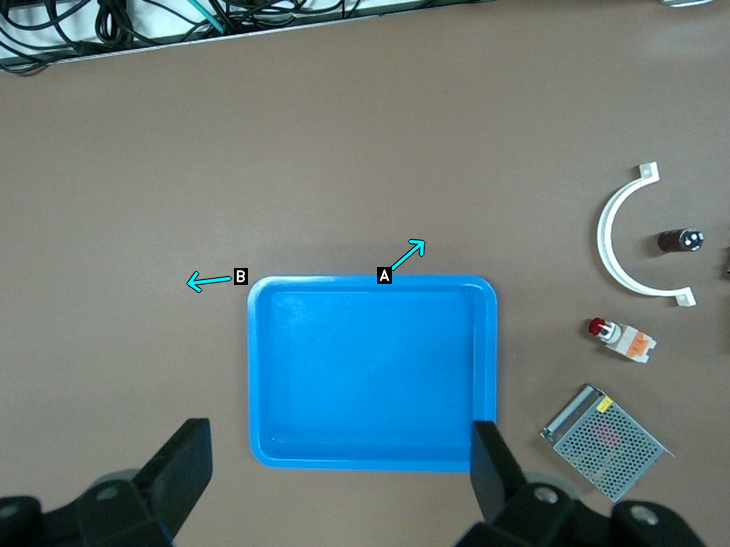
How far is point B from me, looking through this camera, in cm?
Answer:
63.3 centimetres
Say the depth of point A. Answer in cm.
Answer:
61.6 centimetres
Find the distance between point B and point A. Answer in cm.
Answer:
33.7 centimetres
